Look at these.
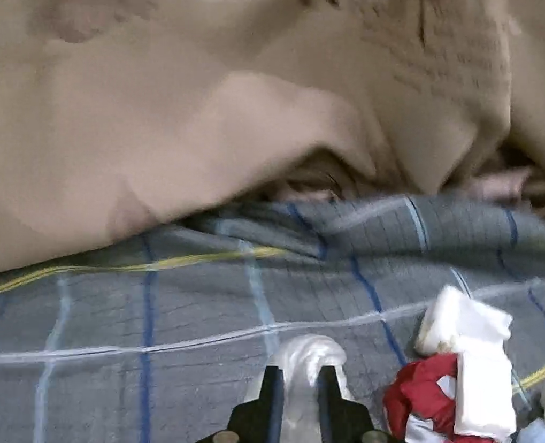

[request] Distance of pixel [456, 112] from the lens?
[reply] Approximately 217 mm
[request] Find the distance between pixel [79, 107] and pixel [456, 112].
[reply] Approximately 305 mm
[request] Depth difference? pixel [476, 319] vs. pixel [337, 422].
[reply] Approximately 149 mm
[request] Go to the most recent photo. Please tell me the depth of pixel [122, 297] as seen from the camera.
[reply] Approximately 290 mm
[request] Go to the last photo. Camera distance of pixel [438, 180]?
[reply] Approximately 292 mm
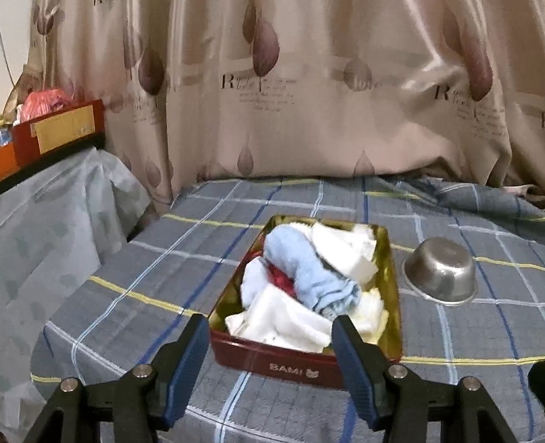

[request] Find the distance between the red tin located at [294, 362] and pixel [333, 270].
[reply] Approximately 107 mm
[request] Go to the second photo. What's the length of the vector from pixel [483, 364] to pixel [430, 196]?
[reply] Approximately 420 mm
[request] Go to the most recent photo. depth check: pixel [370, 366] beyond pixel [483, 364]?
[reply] No
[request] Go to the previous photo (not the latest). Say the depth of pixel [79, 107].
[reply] Approximately 238 mm
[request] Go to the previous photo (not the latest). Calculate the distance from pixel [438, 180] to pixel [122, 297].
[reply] Approximately 329 mm
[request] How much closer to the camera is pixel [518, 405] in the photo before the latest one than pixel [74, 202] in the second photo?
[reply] 479 mm
